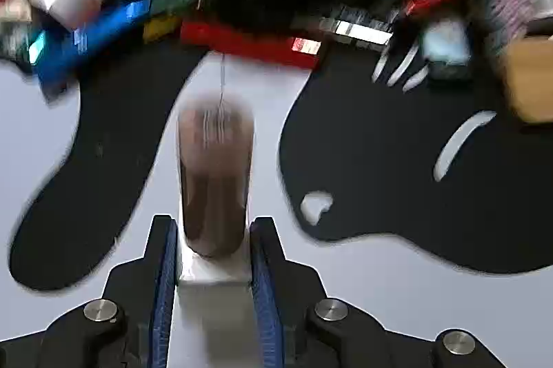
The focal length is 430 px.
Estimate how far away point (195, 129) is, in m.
0.092
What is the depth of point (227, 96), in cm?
21.6
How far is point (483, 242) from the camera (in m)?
0.144
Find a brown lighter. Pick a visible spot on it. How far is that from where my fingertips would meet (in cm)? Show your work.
Where the fingertips would meet: pixel (217, 239), depth ≈ 12.9 cm
Brown lighter: pixel (214, 178), depth ≈ 9.7 cm
Ahead = object depth - fingertip depth = 9.7 - 12.9 = -3.2 cm
Right of the fingertips ≈ -0.1 cm
Down from the fingertips ≈ -2.3 cm
Distance = √(ahead² + right² + down²) = √((-3.2)² + (-0.1)² + (-2.3)²) = 3.9 cm
